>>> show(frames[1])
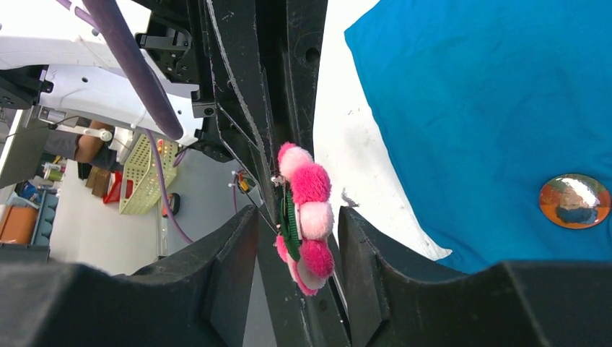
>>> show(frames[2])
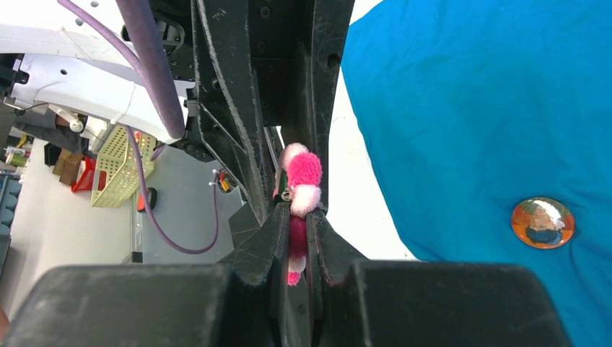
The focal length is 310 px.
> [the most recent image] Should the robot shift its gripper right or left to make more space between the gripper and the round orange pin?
left
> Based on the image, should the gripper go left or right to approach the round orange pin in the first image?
right
